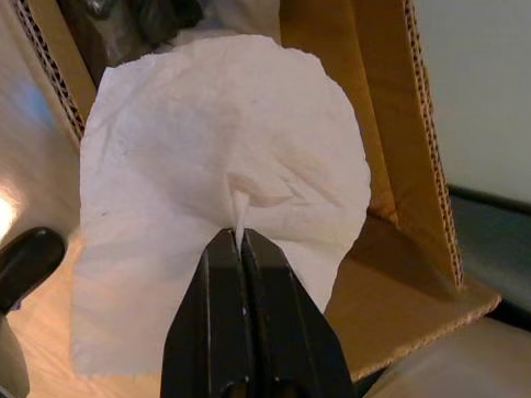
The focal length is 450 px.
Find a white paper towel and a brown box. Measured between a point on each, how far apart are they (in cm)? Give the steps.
White paper towel: pixel (212, 133), depth ≈ 11.7 cm
Brown box: pixel (402, 294), depth ≈ 28.2 cm
Difference across the image ≈ 14.8 cm
Depth difference = 28.2 - 11.7 = 16.5 cm
Total distance = √(difference across the image² + depth difference²) = √(14.8² + 16.5²) = 22.2 cm
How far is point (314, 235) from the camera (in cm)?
12.8
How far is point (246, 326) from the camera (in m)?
0.074
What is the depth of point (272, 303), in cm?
7.8
